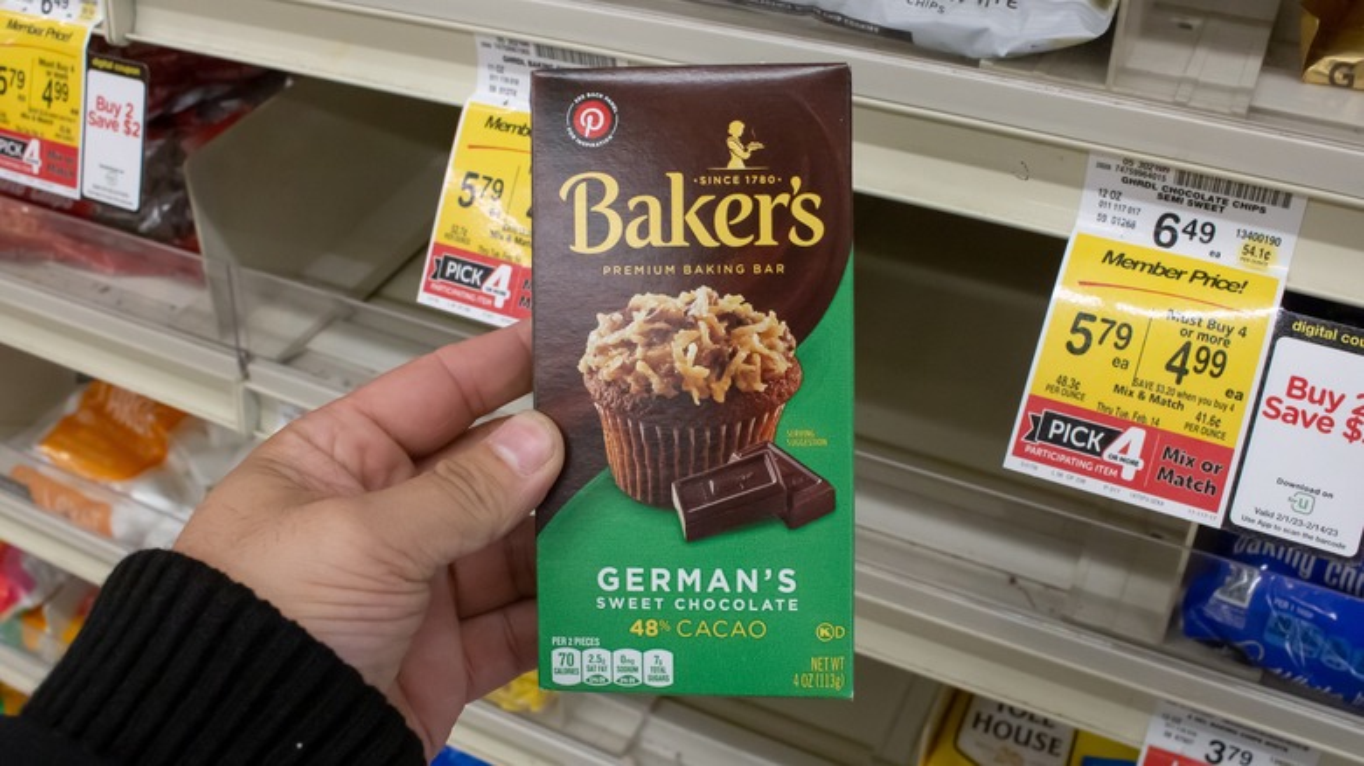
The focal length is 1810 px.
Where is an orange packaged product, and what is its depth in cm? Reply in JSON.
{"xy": [111, 434], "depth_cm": 107.3}
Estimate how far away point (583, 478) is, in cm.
63.1
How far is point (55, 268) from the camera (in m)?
0.952
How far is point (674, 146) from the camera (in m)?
0.616
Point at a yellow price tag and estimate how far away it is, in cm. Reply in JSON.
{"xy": [1158, 338], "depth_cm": 64.2}
